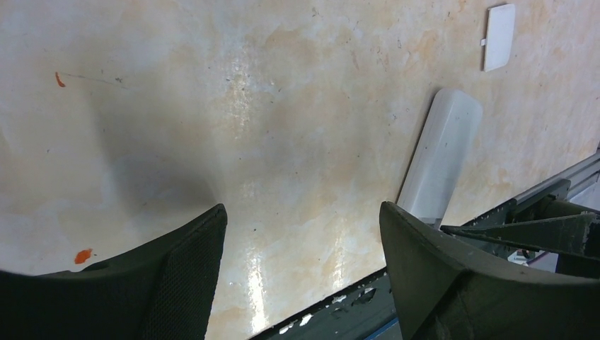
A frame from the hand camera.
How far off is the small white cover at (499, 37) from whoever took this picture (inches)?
Approx. 9.9 inches
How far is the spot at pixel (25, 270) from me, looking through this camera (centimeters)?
Approx. 11.7 centimeters
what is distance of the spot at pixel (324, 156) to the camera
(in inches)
Approx. 7.4 inches
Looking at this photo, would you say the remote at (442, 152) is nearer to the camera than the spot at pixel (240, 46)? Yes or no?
No
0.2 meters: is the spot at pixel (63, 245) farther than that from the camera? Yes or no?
No
